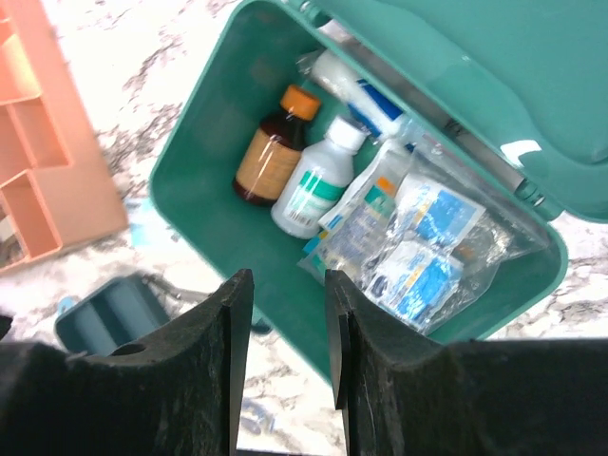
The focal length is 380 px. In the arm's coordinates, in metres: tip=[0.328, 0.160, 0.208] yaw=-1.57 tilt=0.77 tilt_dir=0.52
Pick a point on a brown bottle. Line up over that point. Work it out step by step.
Brown bottle: at (277, 144)
Spot straight below the gripper: (370, 217)
Offset right in the picture: about -0.081 m
Offset up in the picture: about 0.049 m
Picture right, in the arm's axes = (cos(yaw), sin(yaw)) = (cos(-1.57), sin(-1.57)) = (0.001, -1.000)
Picture up, in the arm's axes = (-sin(yaw), cos(yaw)) = (1.000, 0.001)
Move = offset right * picture right + offset up * picture up = -0.081 * (0.001, -1.000) + 0.049 * (1.000, 0.001) = (0.049, 0.081) m
Goal = tip + move = (0.328, 0.160) + (0.049, 0.081) = (0.377, 0.241) m
Distance to move = sqrt(0.049^2 + 0.081^2) = 0.095 m
Lined up before the move (within 0.02 m)? 0.095 >= 0.02, so no
